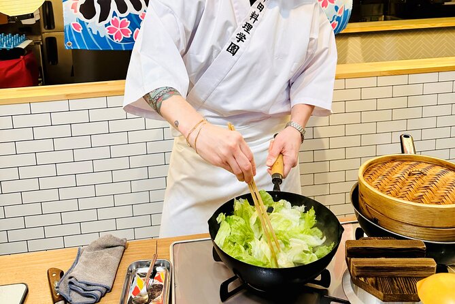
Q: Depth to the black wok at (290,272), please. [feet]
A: 5
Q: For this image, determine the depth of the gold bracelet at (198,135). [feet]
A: 6
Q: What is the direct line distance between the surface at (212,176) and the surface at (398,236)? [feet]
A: 2
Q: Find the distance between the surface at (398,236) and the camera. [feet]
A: 5
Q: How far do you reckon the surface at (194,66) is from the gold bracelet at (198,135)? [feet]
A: 1
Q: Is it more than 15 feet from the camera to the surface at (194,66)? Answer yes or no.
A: No
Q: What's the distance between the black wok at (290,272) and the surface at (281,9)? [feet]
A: 3
